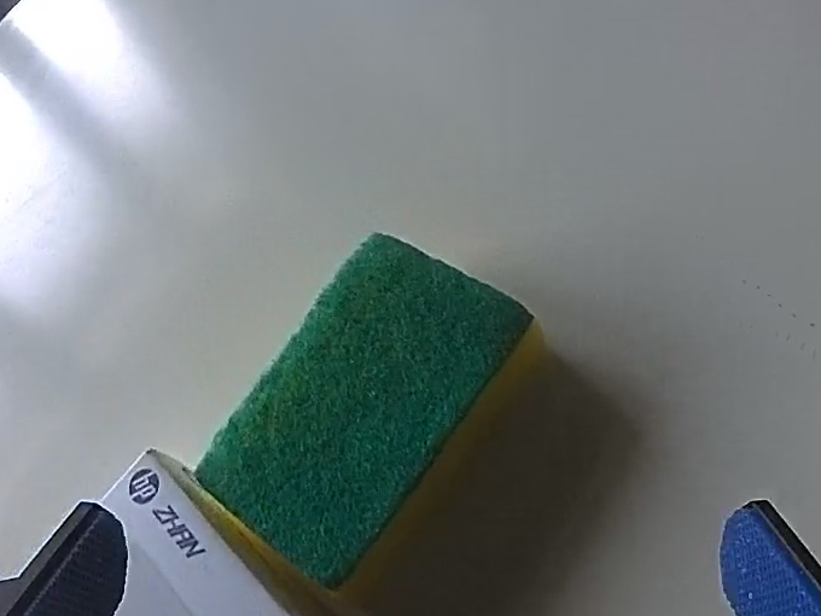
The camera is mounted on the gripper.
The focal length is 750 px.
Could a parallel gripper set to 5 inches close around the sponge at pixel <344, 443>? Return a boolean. True
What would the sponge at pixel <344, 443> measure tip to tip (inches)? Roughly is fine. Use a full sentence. Measured end to end, the sponge at pixel <344, 443> is approximately 4 inches.
